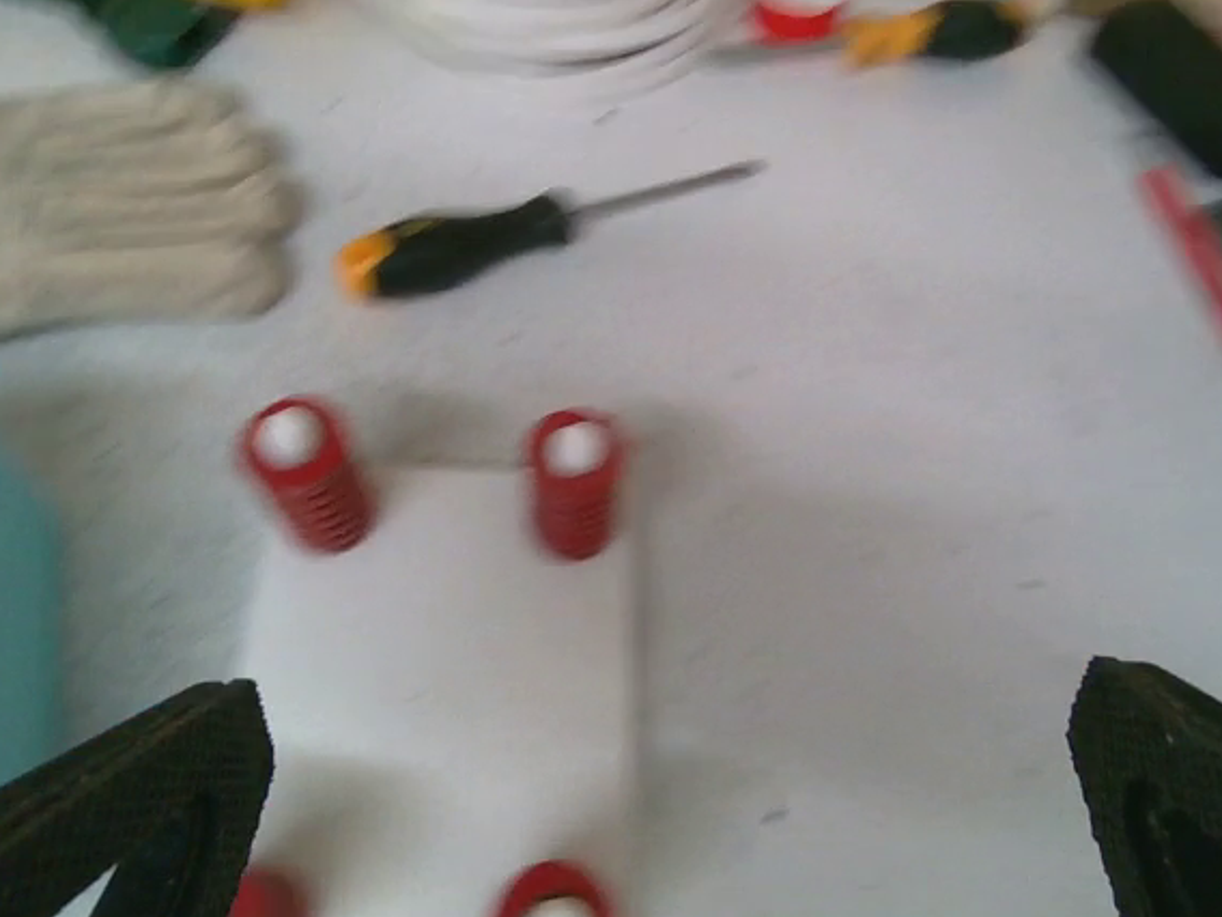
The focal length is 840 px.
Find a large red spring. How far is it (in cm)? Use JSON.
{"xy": [295, 455], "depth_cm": 23.6}
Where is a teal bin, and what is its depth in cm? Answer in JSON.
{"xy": [13, 584], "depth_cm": 24.1}
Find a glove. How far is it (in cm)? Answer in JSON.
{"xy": [128, 201], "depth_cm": 32.9}
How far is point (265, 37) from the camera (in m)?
0.410
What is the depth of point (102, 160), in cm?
34.0
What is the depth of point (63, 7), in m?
0.402
